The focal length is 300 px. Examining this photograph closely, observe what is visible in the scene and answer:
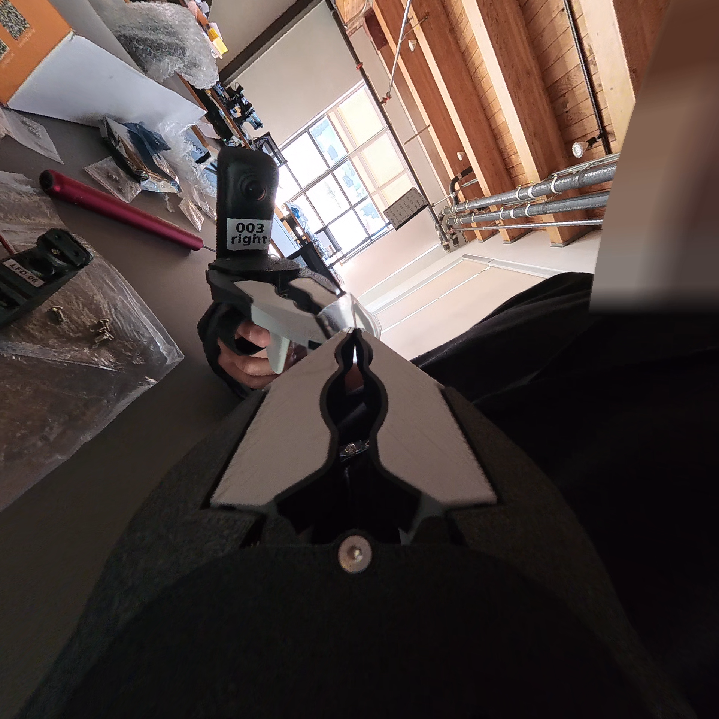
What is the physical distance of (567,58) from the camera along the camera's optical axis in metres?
2.44

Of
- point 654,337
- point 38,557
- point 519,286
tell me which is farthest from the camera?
point 519,286

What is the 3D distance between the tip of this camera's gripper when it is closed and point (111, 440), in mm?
167

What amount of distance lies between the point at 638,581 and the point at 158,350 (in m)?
0.35

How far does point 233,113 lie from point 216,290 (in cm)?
473.3

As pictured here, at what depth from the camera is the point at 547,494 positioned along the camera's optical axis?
0.07 metres

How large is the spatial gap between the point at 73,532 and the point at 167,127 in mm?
535

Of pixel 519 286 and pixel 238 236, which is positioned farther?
pixel 519 286

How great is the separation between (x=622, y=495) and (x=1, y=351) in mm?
348

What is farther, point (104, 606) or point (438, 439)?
point (438, 439)

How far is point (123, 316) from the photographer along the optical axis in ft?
0.79

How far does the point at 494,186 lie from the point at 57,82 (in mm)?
4925

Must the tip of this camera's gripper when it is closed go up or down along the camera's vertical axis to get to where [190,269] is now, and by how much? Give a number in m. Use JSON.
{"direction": "up", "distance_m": 0.094}

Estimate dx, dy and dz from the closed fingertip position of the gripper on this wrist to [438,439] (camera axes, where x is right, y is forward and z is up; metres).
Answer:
(0.020, -0.075, -0.035)

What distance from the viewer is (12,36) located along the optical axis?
22.4 cm

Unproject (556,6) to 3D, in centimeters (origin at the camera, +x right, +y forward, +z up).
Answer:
(149.9, 229.4, 268.6)

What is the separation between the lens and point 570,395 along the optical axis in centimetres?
22.9

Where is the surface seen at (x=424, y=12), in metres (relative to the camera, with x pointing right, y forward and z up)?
(0.744, 3.472, 3.998)

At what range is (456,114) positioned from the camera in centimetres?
384.9

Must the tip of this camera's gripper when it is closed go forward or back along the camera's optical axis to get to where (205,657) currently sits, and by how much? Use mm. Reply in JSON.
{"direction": "back", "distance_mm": 112}

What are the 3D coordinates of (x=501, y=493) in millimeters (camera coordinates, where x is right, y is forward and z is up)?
(31, 66, -29)

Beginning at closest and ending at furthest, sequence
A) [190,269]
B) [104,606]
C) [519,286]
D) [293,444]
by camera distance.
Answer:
[104,606] → [293,444] → [190,269] → [519,286]

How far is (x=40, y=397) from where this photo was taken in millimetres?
163

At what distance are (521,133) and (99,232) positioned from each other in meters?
3.86

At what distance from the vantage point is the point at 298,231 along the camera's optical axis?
388.8 cm

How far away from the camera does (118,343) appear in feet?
0.74

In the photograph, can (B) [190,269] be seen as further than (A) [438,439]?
Yes
